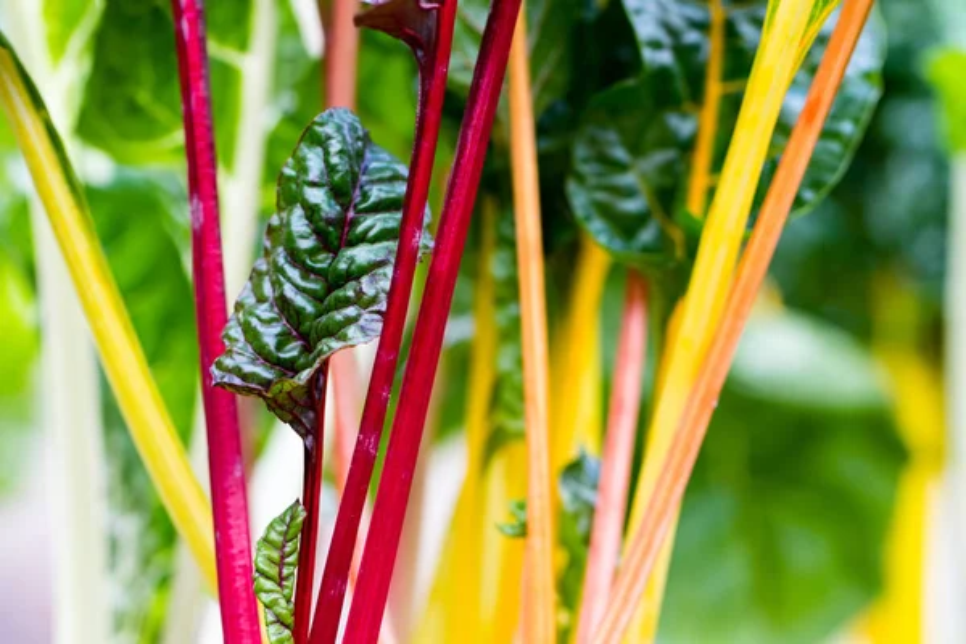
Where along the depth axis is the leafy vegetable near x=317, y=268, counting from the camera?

41.6 cm

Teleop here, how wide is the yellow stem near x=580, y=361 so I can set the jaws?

1.8 cm

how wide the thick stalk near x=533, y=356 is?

0.8 cm

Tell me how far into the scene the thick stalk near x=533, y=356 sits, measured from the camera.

46.9 cm

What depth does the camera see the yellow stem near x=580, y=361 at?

55.0 cm

